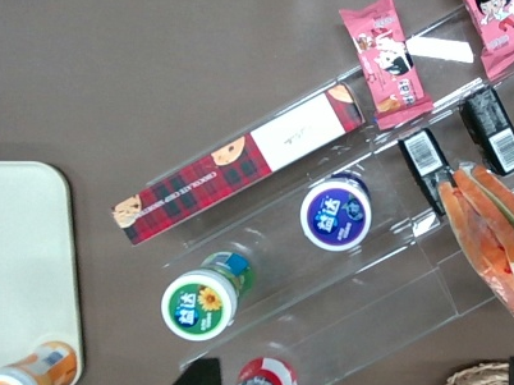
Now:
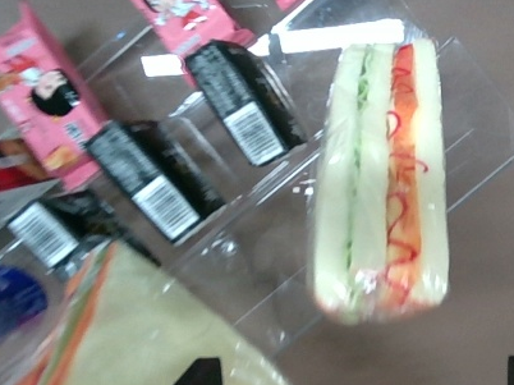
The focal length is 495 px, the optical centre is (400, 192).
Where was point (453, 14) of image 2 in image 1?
out of view
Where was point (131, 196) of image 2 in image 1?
[487, 138]
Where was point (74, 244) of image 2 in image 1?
[440, 164]
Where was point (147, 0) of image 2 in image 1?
[480, 5]
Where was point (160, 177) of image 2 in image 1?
[508, 128]
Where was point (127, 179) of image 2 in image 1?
[488, 126]
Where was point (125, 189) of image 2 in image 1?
[485, 133]
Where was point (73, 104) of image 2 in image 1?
[408, 68]
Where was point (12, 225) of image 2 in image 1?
[405, 142]
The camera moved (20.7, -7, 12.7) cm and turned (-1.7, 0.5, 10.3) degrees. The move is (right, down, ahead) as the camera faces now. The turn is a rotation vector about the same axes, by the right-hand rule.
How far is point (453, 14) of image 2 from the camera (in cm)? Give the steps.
In image 1: out of view, so can't triangulate
Depth ≈ 40.8 cm
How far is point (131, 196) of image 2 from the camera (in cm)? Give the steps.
In image 1: (487, 138)
Lens distortion: small
With the camera's turn undone = (487, 138) rotated by (1.7, -0.5, -10.3) degrees = (471, 109)
Parallax in x = 471 − 131 = 340 px
Pixels from centre = 471 − 400 = 71 px
Depth = (focal length × move right − pixels from centre × move ahead) / parallax = (495 × 20.7 − 71 × 12.7) / 340 = (10246.5 − 901.7) / 340 = 9344.8 / 340 = 27.5 cm
